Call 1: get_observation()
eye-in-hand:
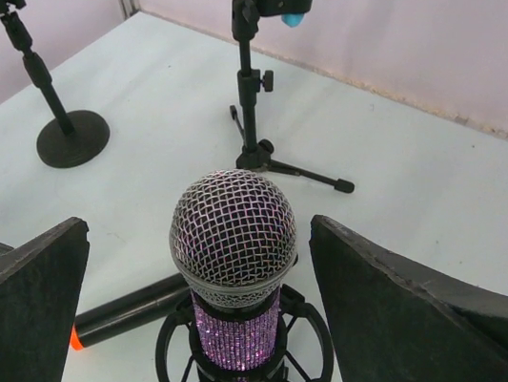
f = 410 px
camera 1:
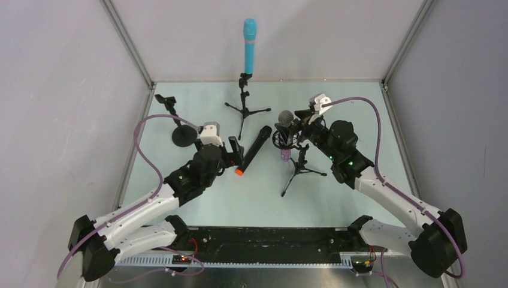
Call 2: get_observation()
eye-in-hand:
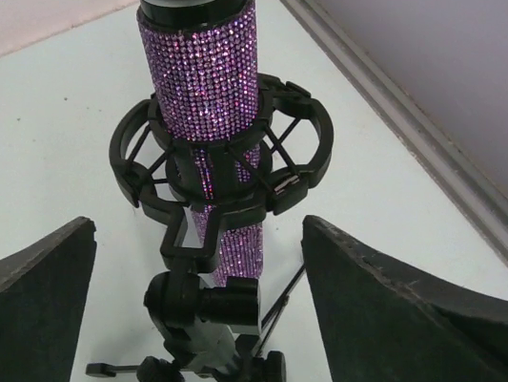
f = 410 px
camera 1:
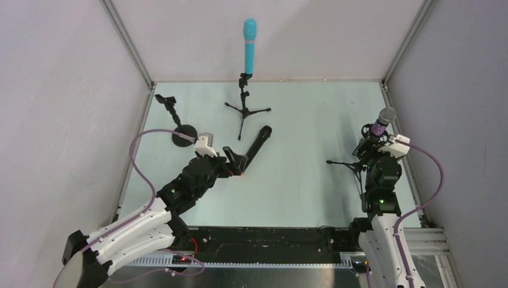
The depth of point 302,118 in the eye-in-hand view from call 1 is 59.5 cm.
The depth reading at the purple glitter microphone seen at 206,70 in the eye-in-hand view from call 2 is 13.8 cm.
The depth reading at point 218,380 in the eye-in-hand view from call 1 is 20.9 cm.
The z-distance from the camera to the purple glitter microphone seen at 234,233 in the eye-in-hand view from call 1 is 14.5 cm.
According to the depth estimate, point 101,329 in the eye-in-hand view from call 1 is 38.7 cm from the camera.
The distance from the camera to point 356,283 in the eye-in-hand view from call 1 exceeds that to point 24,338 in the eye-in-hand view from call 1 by 2.2 cm.
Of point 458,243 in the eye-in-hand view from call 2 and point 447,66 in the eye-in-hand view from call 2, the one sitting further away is point 447,66 in the eye-in-hand view from call 2.
